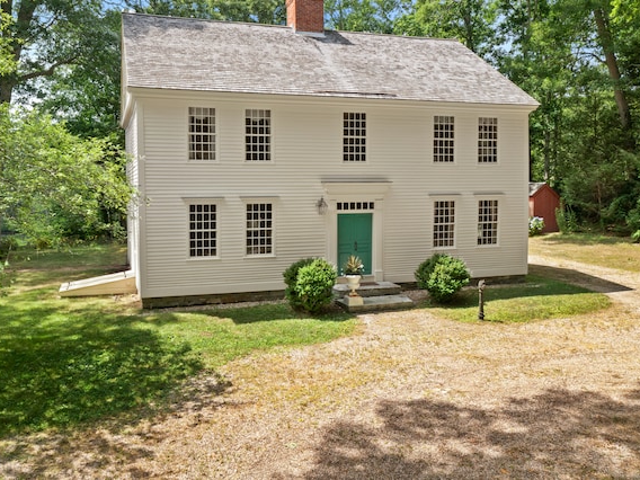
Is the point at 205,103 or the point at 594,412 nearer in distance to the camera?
the point at 594,412

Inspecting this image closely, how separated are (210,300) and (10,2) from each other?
21355mm

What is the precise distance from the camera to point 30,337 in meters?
12.6

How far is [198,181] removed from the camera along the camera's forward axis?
15.6m

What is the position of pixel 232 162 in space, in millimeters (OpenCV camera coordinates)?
(-2695, -2379, 15992)

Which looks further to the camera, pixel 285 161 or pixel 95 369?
pixel 285 161

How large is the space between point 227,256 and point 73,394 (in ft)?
24.3

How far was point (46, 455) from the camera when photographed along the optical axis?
7.08 metres

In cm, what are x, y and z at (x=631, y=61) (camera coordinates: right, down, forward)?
(1894, -1086, 3192)

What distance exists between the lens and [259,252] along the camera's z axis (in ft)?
54.1

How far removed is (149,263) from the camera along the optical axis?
1524 cm

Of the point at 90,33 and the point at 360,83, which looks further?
the point at 90,33

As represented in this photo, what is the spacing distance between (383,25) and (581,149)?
21412 mm

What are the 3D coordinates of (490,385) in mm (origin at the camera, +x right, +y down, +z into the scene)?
(3071, 2627, 9408)

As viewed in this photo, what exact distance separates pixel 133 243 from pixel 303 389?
12.1 metres

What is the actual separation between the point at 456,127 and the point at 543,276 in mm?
7040

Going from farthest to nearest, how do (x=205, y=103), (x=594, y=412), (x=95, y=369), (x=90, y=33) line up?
(x=90, y=33) > (x=205, y=103) > (x=95, y=369) > (x=594, y=412)

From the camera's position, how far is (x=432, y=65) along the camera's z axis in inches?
790

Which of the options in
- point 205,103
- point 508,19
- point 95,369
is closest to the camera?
point 95,369

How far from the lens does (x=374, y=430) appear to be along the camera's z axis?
25.1 feet

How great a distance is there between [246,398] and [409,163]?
1125cm

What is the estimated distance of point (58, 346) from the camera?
38.9 ft

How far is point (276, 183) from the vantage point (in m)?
16.4
